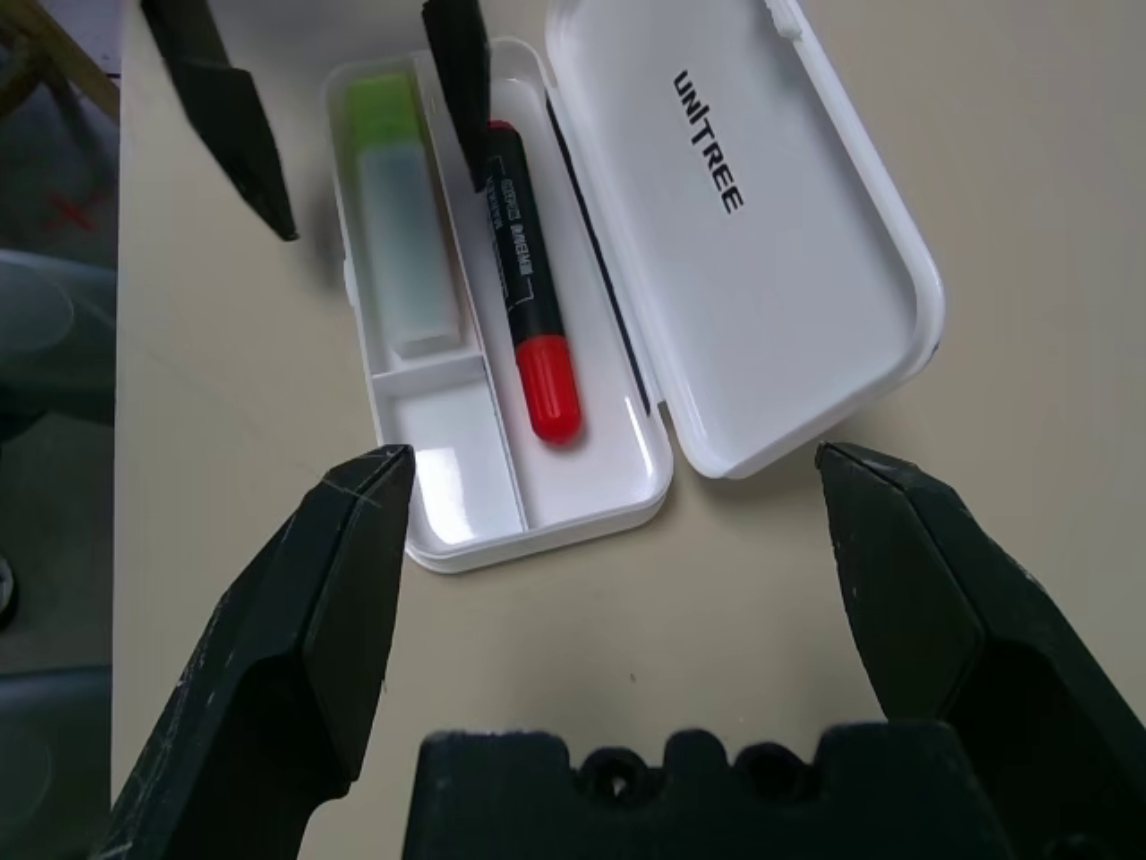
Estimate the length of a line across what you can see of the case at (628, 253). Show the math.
Real size ≈ 16.2 cm
Opposite edges: (358, 329), (891, 181)
Apparent size = sqrt((891 - 358)^2 + (329 - 181)^2) = 553 px
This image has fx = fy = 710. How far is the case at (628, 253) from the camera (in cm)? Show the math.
Depth = focal length * real size / apparent size = 710 * 16.2 / 553 = 20.8 cm
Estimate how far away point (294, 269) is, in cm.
24.9
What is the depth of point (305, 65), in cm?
28.5
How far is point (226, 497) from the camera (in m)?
0.219
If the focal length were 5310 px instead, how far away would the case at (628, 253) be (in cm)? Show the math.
Depth = focal length * real size / apparent size = 5310 * 16.2 / 553 = 155.6 cm
